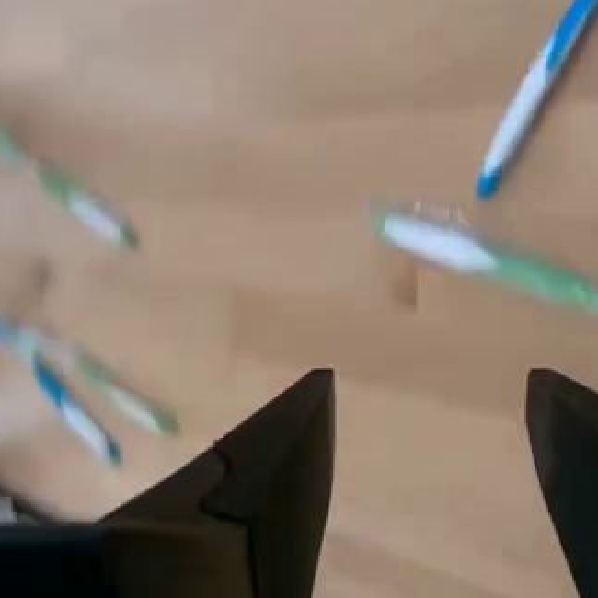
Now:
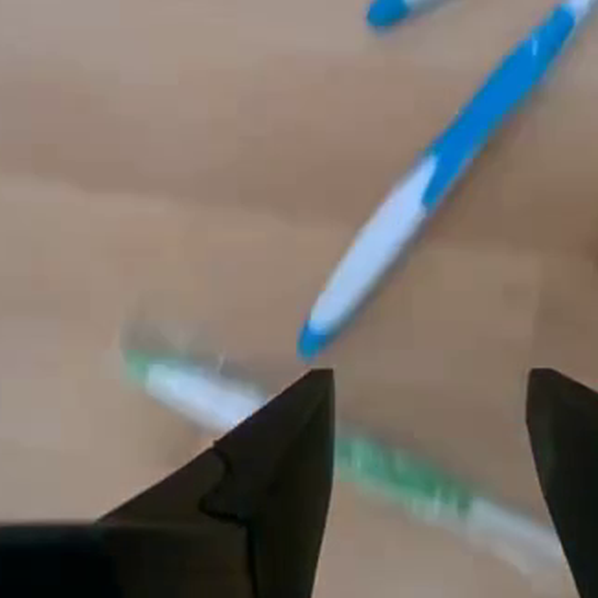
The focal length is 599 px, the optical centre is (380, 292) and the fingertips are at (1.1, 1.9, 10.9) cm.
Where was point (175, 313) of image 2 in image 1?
[404, 188]
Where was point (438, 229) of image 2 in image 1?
[567, 87]
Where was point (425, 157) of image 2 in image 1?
[549, 39]
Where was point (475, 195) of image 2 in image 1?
[588, 59]
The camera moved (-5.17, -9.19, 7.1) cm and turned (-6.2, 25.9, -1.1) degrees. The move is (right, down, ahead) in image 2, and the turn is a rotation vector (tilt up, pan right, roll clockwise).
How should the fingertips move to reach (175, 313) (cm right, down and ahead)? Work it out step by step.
In image 1: (404, 188)
Lens distortion: small
Without the rotation = (404, 188) rotated by (6.2, -25.9, 1.1) degrees = (118, 103)
Parallax in y = 103 - 313 = -210 px
Pixels from centre = 103 - 292 = -189 px
Depth = (focal length · move down - pixels from centre · move ahead) / parallax = (599 · (-9.19) - (-189) · 7.1) / (-210) = (-5504.81 - (-1341.9)) / (-210) = -4162.91 / (-210) = 19.8 cm
Right of the camera = (x - centre x) · depth / focal length = (175 - 380) · 19.8 / 599 = -6.8 cm
Down from the camera = (y - centre y) · depth / focal length = (313 - 292) · 19.8 / 599 = 0.7 cm
Offset = (right, down, depth) - fingertips = (-6.8, 0.7, 19.8) - (1.1, 1.9, 10.9) = (-7.9, -1.2, 8.9) cm
Between the fingers? no
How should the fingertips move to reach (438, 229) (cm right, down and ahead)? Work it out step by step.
In image 1: (567, 87)
Lens distortion: small
Without the rotation = (567, 87) rotated by (6.2, -25.9, 1.1) degrees = (296, 21)
Parallax in y = 21 - 229 = -208 px
Pixels from centre = 21 - 292 = -271 px
Depth = (focal length · move down - pixels from centre · move ahead) / parallax = (599 · (-9.19) - (-271) · 7.1) / (-208) = (-5504.81 - (-1924.1)) / (-208) = -3580.71 / (-208) = 17.2 cm
Right of the camera = (x - centre x) · depth / focal length = (438 - 380) · 17.2 / 599 = 1.7 cm
Down from the camera = (y - centre y) · depth / focal length = (229 - 292) · 17.2 / 599 = -1.8 cm
Offset = (right, down, depth) - fingertips = (1.7, -1.8, 17.2) - (1.1, 1.9, 10.9) = (0.6, -3.7, 6.3) cm
Between the fingers? no
